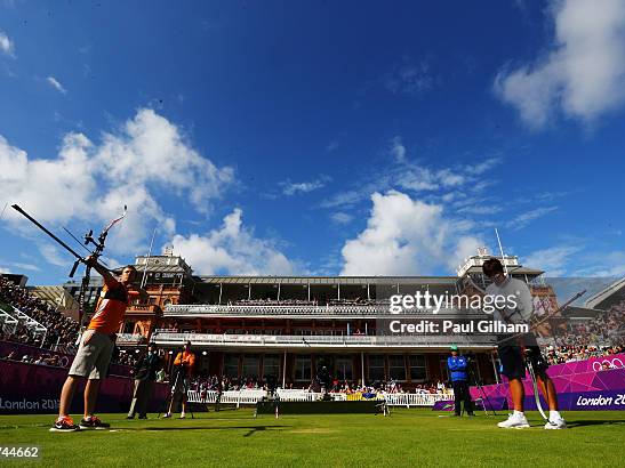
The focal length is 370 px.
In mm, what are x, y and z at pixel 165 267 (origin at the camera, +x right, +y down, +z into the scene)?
(-15387, 3589, 38985)

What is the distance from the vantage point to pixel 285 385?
99.6 feet

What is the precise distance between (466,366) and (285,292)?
101 ft

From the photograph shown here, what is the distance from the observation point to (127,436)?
367cm

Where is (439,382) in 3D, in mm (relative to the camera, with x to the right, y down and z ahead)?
(9807, 11585, 28840)

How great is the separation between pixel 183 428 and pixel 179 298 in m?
34.8

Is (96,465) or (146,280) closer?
(96,465)

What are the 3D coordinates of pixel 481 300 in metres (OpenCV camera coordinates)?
(15.17, 6.06, 33.47)

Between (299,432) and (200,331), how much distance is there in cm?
3243

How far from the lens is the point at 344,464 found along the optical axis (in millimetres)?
2222

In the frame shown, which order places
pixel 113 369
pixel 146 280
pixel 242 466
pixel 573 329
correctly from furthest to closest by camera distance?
pixel 146 280 > pixel 573 329 > pixel 113 369 > pixel 242 466

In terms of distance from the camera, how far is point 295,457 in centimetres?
246

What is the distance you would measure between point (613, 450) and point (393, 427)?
2777 mm

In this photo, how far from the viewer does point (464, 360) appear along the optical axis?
9.55m

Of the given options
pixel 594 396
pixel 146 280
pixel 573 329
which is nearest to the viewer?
pixel 594 396

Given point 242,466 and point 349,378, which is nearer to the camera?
point 242,466

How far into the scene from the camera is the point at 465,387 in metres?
9.20

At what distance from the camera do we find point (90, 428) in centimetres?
441

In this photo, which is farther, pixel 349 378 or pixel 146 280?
pixel 146 280

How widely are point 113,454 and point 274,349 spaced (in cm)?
3059

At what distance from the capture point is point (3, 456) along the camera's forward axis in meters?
2.41

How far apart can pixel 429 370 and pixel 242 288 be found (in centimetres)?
2012

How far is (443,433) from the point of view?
13.1 ft
